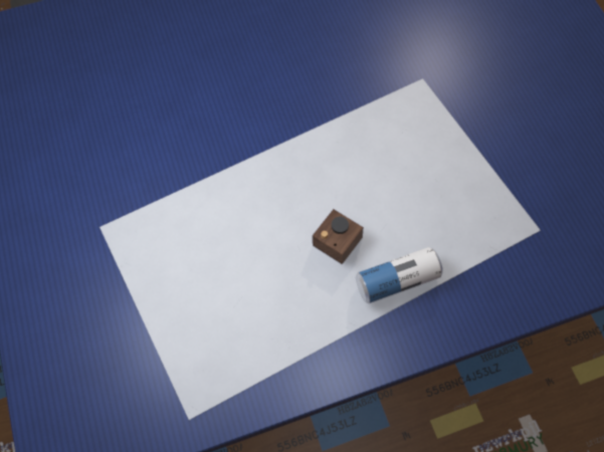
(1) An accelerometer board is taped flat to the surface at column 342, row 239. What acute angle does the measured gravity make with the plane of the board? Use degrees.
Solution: 88°.
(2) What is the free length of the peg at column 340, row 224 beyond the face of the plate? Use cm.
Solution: 0.8 cm.
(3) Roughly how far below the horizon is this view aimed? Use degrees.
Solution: 63°.
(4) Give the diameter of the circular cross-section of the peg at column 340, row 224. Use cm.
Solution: 2.9 cm.
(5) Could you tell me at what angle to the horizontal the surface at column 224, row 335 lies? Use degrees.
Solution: 0°.
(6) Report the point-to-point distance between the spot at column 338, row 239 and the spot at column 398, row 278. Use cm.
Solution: 12.0 cm.
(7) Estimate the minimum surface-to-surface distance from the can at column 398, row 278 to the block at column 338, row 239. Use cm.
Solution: 3.6 cm.
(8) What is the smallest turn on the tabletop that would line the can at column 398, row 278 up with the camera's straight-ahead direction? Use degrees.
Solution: 74°.
